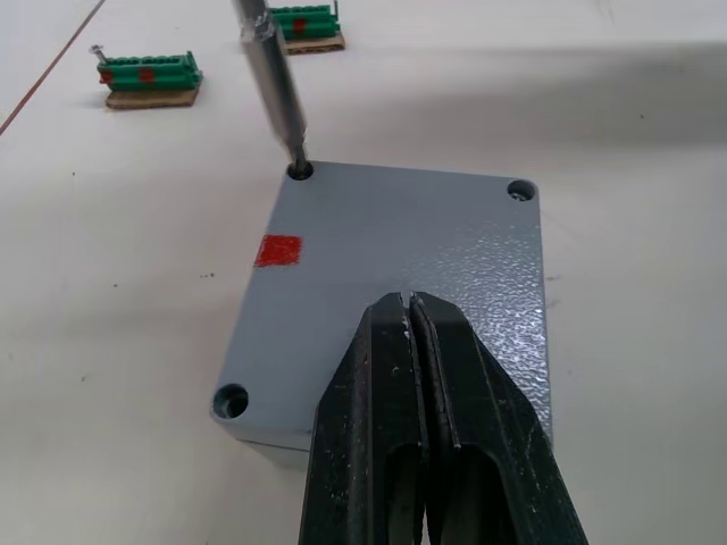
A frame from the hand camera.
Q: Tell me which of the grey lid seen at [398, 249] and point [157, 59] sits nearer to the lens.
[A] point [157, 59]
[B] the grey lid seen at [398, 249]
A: [B] the grey lid seen at [398, 249]
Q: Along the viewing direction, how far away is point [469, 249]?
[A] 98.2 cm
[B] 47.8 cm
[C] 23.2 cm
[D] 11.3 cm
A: [D] 11.3 cm
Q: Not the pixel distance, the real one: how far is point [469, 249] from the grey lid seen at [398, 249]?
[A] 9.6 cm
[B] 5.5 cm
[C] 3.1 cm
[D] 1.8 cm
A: [D] 1.8 cm
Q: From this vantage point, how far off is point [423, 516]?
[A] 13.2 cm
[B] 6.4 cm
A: [B] 6.4 cm
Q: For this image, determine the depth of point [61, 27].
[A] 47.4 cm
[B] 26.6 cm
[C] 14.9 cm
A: [B] 26.6 cm
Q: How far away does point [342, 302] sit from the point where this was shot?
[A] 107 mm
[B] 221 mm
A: [A] 107 mm
